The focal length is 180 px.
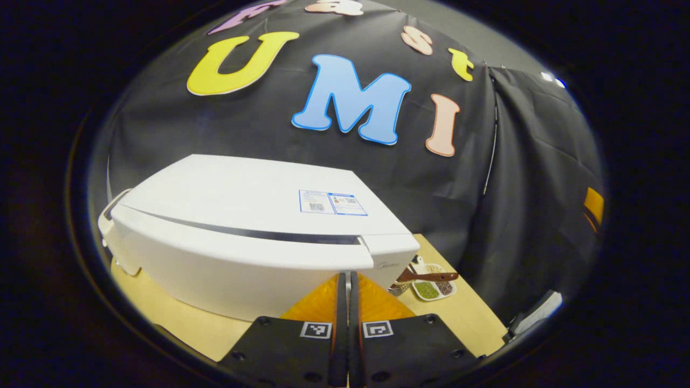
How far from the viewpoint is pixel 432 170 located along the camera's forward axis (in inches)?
25.21

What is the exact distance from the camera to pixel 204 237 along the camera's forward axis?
0.116 metres

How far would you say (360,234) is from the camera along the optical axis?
0.190 meters

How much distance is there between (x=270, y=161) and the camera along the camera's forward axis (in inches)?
13.77

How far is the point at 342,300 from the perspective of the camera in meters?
0.094

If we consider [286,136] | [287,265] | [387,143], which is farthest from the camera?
[387,143]

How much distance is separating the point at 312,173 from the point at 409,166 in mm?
423

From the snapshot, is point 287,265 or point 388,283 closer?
point 287,265

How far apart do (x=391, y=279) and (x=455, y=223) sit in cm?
70.8

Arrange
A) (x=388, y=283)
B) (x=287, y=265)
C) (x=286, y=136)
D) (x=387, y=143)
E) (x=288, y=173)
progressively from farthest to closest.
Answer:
(x=387, y=143)
(x=286, y=136)
(x=288, y=173)
(x=388, y=283)
(x=287, y=265)

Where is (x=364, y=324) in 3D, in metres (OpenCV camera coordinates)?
(0.009, 0.071, 0.063)

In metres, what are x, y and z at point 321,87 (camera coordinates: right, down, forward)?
(-0.075, -0.386, 0.424)

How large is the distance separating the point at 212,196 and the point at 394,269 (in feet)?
0.861

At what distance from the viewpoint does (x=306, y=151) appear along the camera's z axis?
1.667 feet

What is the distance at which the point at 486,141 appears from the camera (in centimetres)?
62.6

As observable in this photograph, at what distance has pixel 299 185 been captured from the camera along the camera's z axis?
0.271 meters

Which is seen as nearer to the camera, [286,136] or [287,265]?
[287,265]

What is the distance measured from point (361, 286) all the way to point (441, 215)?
0.742 metres

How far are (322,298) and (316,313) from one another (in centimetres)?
1.9

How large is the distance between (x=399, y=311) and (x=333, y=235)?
115 millimetres

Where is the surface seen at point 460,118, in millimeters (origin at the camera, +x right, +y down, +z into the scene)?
(525, -416, 580)

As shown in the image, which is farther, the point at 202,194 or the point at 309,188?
the point at 309,188

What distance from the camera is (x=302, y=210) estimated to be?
205 mm
